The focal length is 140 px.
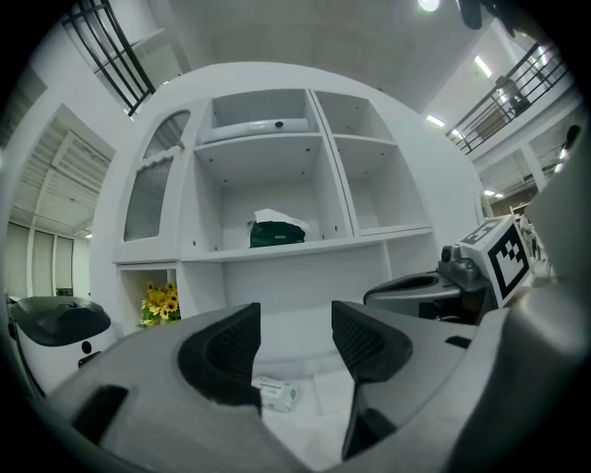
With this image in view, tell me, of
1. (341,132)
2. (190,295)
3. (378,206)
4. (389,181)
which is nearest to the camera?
(190,295)

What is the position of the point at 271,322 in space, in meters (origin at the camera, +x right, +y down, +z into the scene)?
(-0.093, 0.327, 0.470)

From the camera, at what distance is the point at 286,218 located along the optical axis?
339mm

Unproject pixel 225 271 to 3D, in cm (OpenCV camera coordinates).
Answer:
(-26.7, 13.4, 49.1)

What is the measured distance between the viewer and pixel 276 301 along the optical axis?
48.8 cm

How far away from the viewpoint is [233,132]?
0.333 m

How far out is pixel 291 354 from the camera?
0.448 meters

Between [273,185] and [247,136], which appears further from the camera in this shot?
[273,185]

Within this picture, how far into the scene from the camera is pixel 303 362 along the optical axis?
1.451 feet

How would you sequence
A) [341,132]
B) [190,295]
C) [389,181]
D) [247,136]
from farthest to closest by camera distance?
1. [341,132]
2. [389,181]
3. [247,136]
4. [190,295]

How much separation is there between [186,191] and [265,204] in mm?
303

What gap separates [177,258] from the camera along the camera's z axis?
25.7 centimetres

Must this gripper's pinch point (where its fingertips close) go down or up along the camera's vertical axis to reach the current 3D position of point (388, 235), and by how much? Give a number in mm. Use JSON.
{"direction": "up", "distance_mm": 56}

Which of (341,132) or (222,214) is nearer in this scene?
(222,214)

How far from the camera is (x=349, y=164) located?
1.637 feet

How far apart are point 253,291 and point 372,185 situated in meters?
0.682

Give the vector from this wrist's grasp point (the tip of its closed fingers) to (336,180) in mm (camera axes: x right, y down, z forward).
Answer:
(94, -193, 219)

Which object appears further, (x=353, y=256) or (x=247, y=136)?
(x=353, y=256)

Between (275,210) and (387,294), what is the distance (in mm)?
490

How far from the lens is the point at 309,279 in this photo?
512 millimetres

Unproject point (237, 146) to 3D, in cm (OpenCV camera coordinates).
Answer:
(-17.1, -26.4, 35.2)

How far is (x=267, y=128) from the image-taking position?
13.52 inches

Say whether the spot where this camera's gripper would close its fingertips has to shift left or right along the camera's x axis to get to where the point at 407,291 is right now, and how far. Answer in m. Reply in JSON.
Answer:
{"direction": "right", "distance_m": 0.112}

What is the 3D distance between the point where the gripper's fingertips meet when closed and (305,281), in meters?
0.418

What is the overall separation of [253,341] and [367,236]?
0.305m

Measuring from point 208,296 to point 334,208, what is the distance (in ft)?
1.451

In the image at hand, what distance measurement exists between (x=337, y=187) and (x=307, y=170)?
0.804ft
